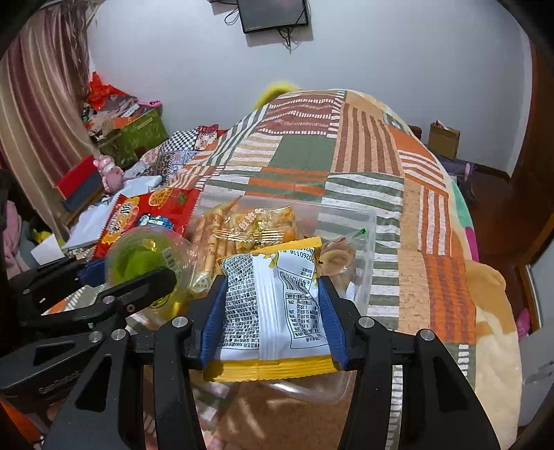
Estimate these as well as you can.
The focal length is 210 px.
The spot at (295, 99) is more remote from the camera than the spot at (408, 206) by 22 cm.
The spot at (352, 157) is more remote from the camera than the spot at (171, 294) by 22 cm.
The spot at (210, 101) is more remote from the camera than the spot at (221, 294) by 123 cm.
In camera coordinates, the spot at (402, 206) has a depth of 27 cm.
As the crow flies, the spot at (171, 294) to the spot at (295, 99) is 55 cm.
The spot at (408, 206) lies at a distance from the spot at (352, 157) of about 13 cm.
